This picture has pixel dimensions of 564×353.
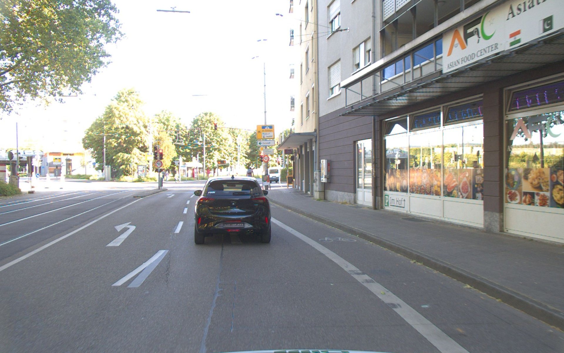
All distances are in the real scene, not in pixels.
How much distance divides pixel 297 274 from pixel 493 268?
2938 millimetres

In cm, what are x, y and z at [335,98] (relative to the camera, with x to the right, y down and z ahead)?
(225, -325, 2160)

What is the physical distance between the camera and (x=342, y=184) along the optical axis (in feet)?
68.4

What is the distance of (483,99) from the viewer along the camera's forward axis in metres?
11.1

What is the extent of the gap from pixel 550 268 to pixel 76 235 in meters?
10.5

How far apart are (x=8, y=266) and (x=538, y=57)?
955 cm

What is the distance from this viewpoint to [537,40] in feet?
24.2

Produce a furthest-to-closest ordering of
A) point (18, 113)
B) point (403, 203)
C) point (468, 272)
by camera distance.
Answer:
1. point (18, 113)
2. point (403, 203)
3. point (468, 272)

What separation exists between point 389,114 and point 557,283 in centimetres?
1027

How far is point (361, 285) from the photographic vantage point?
21.8 ft

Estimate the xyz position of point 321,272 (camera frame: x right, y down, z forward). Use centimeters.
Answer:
(55, 147, 740)

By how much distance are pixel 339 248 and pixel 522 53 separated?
4.86 meters

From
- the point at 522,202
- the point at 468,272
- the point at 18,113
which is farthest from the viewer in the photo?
the point at 18,113

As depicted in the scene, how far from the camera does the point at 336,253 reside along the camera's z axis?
30.3 feet

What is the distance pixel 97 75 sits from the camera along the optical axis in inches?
1377

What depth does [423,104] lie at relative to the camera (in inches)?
531

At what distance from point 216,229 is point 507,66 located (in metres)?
6.39

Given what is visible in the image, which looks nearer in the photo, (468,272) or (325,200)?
(468,272)

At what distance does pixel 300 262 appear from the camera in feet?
27.1

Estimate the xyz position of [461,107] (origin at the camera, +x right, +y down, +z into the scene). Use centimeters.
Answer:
(495, -177, 1342)

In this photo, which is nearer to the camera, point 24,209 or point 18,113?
point 24,209

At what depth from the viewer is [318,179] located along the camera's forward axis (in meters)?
23.3

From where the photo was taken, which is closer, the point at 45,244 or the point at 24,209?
the point at 45,244
